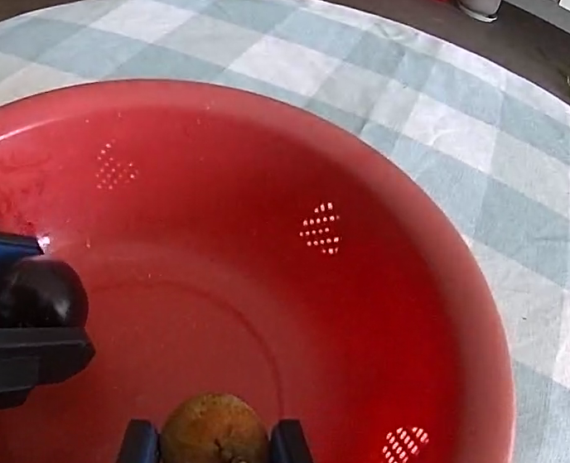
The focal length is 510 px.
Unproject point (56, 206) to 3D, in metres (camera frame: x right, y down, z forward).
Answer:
(-0.083, -0.011, 0.174)

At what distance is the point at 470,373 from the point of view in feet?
0.390

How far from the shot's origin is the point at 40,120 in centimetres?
15.9

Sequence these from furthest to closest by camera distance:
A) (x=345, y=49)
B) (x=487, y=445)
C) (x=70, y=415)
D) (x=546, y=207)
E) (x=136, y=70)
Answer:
1. (x=345, y=49)
2. (x=136, y=70)
3. (x=546, y=207)
4. (x=70, y=415)
5. (x=487, y=445)

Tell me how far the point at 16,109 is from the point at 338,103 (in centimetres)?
17.9

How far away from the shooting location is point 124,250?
187mm

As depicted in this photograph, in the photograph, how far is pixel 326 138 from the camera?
0.170m

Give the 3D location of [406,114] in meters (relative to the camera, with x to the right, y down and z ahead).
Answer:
(0.072, -0.069, 0.288)

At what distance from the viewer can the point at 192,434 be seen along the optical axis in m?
0.108

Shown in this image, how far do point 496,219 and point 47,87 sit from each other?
252 millimetres

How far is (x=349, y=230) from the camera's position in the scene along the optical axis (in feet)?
0.550

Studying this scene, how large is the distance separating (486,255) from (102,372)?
0.173m

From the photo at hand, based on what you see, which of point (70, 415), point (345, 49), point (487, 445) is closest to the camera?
point (487, 445)

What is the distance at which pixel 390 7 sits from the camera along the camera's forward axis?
1593mm

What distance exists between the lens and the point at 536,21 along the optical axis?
1824mm

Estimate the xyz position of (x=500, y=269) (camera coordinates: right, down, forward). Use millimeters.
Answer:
(100, 15, 220)

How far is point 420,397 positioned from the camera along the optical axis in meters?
0.130

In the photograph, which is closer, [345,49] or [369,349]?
[369,349]

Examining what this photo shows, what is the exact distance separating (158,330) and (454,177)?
0.562 feet

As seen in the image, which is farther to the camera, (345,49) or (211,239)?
(345,49)

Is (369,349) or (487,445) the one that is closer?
(487,445)

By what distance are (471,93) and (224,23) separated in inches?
6.85

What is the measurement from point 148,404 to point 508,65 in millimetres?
1632
